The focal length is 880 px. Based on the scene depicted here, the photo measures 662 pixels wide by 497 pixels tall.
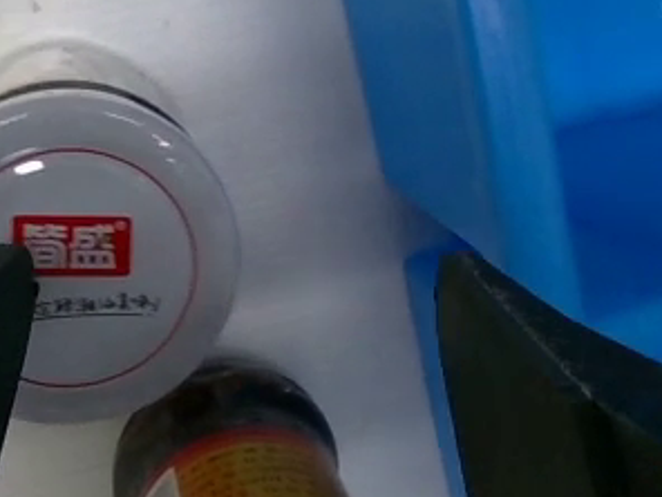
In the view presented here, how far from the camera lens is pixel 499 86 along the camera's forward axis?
14.8 cm

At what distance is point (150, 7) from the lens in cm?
23.2

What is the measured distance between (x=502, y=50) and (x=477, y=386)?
0.06m

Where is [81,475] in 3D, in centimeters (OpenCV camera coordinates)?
(-7.6, 6.9, 26.9)

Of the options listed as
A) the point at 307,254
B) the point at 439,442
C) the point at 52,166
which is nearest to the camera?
the point at 52,166

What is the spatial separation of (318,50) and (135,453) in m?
0.12

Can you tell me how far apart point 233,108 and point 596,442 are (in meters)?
0.18

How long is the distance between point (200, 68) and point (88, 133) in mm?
99

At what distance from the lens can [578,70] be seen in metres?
0.27

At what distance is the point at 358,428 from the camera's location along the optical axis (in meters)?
0.29

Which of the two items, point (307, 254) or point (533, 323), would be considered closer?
point (533, 323)

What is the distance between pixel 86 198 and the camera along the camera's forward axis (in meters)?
0.15

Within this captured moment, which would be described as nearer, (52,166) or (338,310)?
(52,166)

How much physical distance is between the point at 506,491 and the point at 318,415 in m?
0.15

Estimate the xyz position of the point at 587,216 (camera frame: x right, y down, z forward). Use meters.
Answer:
(0.061, -0.008, 0.215)

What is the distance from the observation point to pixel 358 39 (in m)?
0.24

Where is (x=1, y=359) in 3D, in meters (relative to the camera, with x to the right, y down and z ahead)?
(-0.051, 0.017, 0.133)

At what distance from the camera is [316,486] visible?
21.6cm

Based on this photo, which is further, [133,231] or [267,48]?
[267,48]

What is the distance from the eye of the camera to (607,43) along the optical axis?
0.27m

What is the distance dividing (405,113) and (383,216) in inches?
2.43

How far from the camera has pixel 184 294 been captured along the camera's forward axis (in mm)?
161

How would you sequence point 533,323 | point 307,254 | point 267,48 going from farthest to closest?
point 307,254
point 267,48
point 533,323
